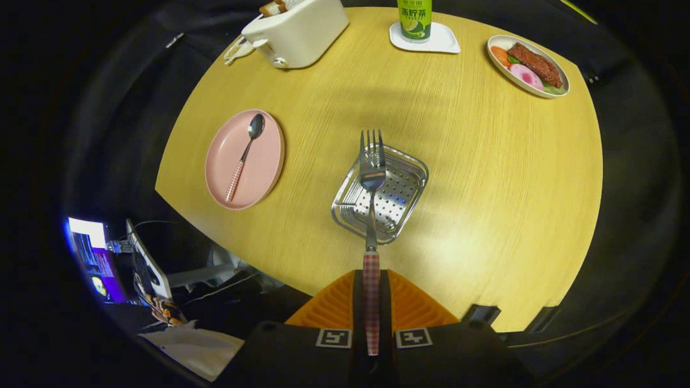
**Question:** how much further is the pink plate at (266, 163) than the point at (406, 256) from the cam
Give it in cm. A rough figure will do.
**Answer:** ~8 cm.

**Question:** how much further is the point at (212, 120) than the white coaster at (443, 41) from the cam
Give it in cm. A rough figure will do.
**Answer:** ~16 cm.

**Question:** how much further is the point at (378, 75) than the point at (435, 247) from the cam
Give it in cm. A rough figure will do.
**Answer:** ~6 cm.

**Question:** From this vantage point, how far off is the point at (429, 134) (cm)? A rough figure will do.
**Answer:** ~29 cm.

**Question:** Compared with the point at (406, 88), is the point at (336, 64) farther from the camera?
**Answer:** Yes.

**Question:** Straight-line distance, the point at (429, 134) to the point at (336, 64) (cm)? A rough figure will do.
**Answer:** ~26 cm.

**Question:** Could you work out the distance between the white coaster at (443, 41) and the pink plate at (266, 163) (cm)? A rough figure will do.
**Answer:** ~45 cm.

